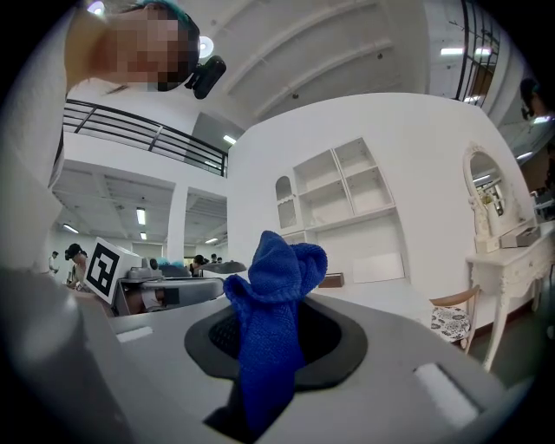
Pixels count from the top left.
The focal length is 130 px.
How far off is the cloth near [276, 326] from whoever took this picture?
About 0.07 m
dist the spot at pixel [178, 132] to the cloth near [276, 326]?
About 3.49 m
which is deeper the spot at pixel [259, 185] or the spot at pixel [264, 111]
The spot at pixel [264, 111]
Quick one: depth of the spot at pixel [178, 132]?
About 2.01 m
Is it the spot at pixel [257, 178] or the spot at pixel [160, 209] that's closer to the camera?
The spot at pixel [257, 178]
